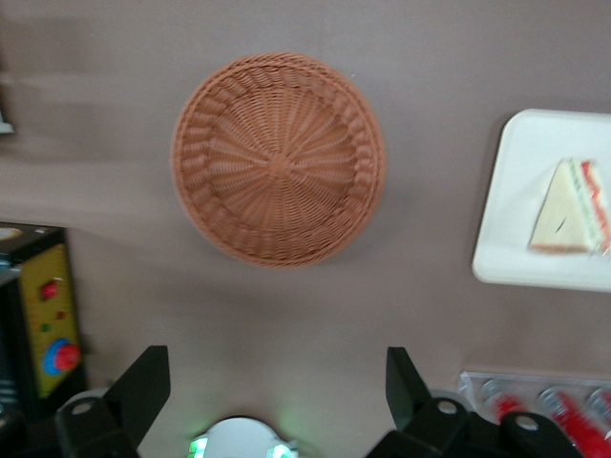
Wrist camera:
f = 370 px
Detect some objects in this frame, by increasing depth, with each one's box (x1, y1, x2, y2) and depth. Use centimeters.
- white rectangular tray: [473, 109, 611, 291]; 53.5 cm
- brown wicker basket: [173, 53, 386, 267]; 54.6 cm
- black and yellow box: [0, 222, 87, 421]; 56.5 cm
- red bottle: [481, 380, 530, 423]; 65.9 cm

